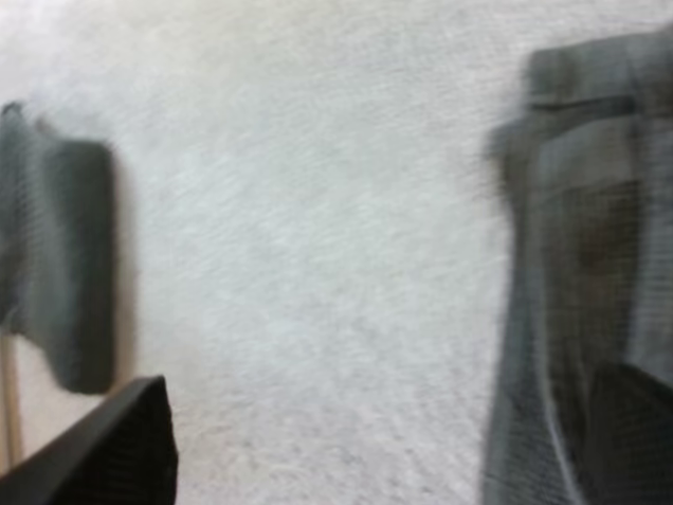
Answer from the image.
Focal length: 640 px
depth of the point at (1, 260): 40.5 centimeters
estimated 3D distance, the point at (274, 374) to the point at (466, 419): 9.9 centimeters
the point at (251, 281) compared to the point at (541, 392), nearer: The point at (541, 392)
which nearer the point at (466, 419) vs the point at (283, 250): The point at (466, 419)
deeper of the point at (274, 374) and the point at (505, 471): The point at (274, 374)
3D distance between the point at (251, 281) and the point at (283, 250): 2.7 centimeters
